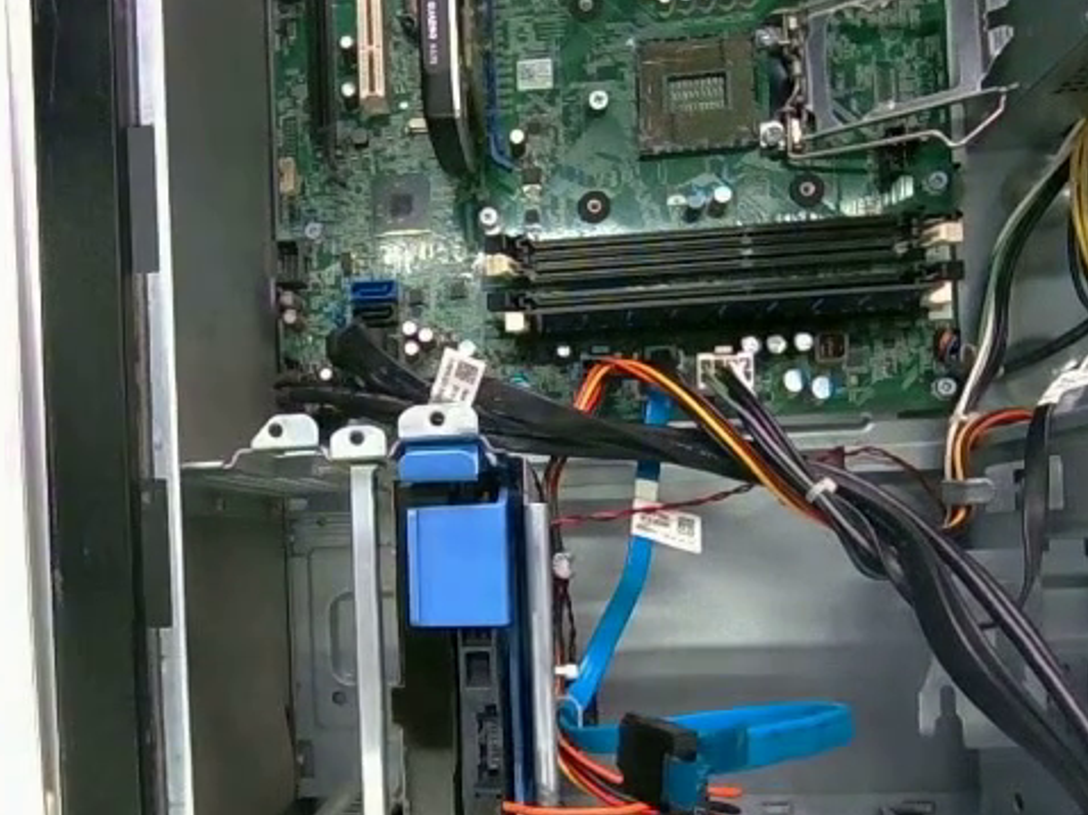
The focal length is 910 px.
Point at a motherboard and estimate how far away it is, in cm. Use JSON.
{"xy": [540, 176], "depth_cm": 33.1}
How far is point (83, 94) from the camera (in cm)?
18.9
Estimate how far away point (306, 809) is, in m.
0.35
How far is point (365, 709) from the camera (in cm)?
20.1
